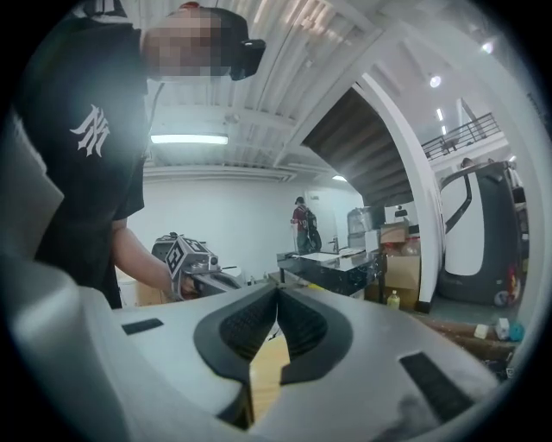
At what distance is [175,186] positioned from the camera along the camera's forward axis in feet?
8.15

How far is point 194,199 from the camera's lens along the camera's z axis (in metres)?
2.61

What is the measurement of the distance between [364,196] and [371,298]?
2301 millimetres

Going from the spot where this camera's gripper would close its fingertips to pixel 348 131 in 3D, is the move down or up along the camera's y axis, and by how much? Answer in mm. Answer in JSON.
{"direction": "up", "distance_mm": 1428}

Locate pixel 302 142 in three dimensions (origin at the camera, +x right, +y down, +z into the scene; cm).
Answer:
(48.2, -135.4, 213.2)

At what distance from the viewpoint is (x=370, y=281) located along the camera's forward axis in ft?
2.19

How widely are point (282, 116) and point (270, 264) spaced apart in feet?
9.81

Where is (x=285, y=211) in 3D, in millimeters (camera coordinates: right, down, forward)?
(247, -157, 3347)

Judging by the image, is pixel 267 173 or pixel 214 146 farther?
pixel 267 173

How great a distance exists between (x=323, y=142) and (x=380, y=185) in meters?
1.42

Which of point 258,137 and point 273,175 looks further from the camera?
point 273,175

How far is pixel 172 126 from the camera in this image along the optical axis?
1465 millimetres

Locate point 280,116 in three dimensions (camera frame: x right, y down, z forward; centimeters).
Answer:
(8.2, -157.8, 173.5)

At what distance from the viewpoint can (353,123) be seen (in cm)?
153.2

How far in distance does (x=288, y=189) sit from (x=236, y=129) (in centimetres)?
202.2

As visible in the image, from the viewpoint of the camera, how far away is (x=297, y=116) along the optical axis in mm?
1782

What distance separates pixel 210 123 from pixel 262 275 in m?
3.17

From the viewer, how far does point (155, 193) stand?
7.533ft

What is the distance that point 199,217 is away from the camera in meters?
2.59

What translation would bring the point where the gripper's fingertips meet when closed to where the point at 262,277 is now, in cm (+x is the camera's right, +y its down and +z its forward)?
(-29.3, 133.3, 275.8)

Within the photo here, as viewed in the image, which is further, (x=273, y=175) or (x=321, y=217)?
(x=321, y=217)

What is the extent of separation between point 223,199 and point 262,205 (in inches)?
36.51

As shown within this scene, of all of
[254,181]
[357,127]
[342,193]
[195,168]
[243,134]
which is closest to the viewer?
[357,127]

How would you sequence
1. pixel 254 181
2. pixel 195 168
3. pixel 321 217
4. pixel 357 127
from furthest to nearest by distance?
pixel 321 217
pixel 254 181
pixel 195 168
pixel 357 127

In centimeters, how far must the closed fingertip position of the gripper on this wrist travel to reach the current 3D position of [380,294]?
116.2

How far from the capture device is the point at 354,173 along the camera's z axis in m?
2.29

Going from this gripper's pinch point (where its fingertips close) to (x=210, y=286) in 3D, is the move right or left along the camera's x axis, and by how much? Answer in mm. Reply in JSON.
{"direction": "left", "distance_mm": 106}
